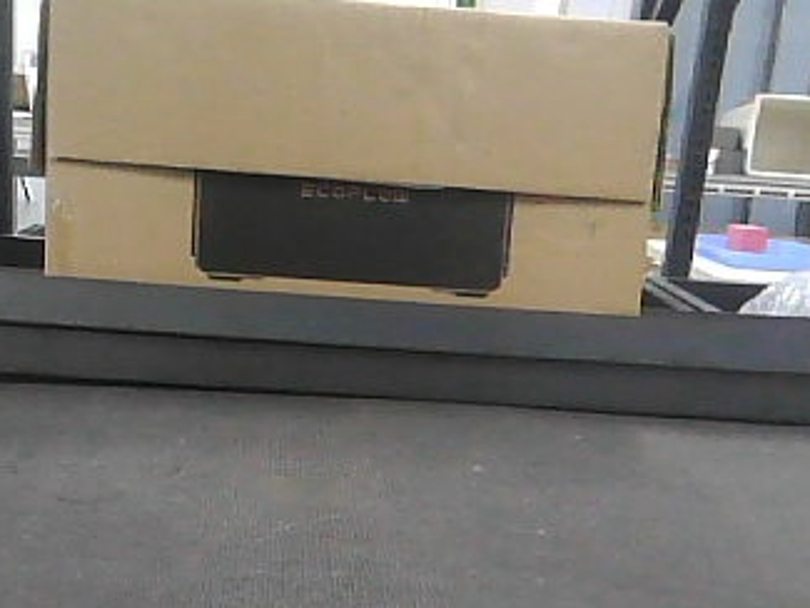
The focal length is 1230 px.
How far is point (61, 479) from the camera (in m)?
0.71
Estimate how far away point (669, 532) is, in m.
0.69
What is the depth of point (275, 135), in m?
0.89
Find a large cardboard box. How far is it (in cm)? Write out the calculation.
Pixel: (295, 145)
Edge pixels: (46, 126), (657, 172)
Size in pixels = √((657 − 46)² + (172 − 126)²) = 613 px
Physical size ≈ 45.8 cm
Depth = focal length × physical size ÷ size in pixels = 1230 × 45.8 ÷ 613 = 91.9 cm
